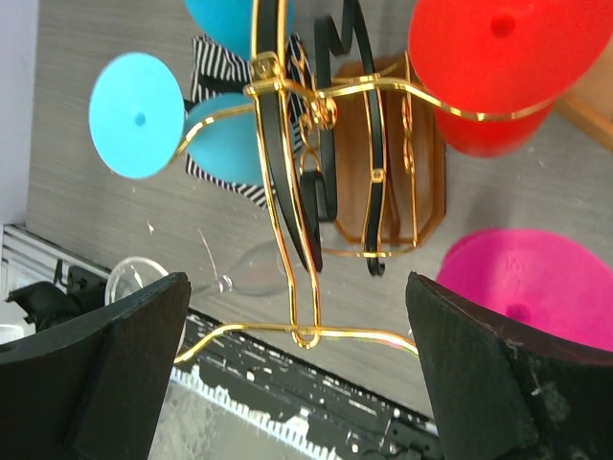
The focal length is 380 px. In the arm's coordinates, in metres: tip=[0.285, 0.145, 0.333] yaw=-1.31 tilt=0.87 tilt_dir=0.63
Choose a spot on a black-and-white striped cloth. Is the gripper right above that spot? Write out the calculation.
Black-and-white striped cloth: at (215, 62)
Spot straight below the gripper: (407, 229)
Offset right in the image ≈ -0.251 m
Offset up in the image ≈ 0.219 m
Image right, in the arm's axes = (cos(yaw), sin(yaw)) = (cos(-1.31), sin(-1.31)) = (0.258, -0.966)
Image up, in the arm's axes = (-sin(yaw), cos(yaw)) = (0.966, 0.258)
Move = offset right × image right + offset up × image up = -0.251 × (0.258, -0.966) + 0.219 × (0.966, 0.258) = (0.147, 0.299) m
New position = tip + move = (0.285, 0.145) + (0.147, 0.299) = (0.432, 0.444) m
Distance to move = √(0.147² + 0.299²) = 0.333 m
Lined up (within 0.02 m)? 0.333 ≥ 0.02, so no
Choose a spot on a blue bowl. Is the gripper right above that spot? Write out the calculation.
Blue bowl: at (137, 112)
Spot straight below the gripper: (407, 229)
Offset right in the image ≈ -0.129 m
Offset up in the image ≈ 0.087 m
Image right, in the arm's axes = (cos(yaw), sin(yaw)) = (cos(-1.31), sin(-1.31)) = (0.258, -0.966)
Image up, in the arm's axes = (-sin(yaw), cos(yaw)) = (0.966, 0.258)
Move = offset right × image right + offset up × image up = -0.129 × (0.258, -0.966) + 0.087 × (0.966, 0.258) = (0.051, 0.147) m
New position = tip + move = (0.285, 0.145) + (0.051, 0.147) = (0.336, 0.292) m
Distance to move = √(0.051² + 0.147²) = 0.156 m
Lined up (within 0.02 m)? 0.156 ≥ 0.02, so no
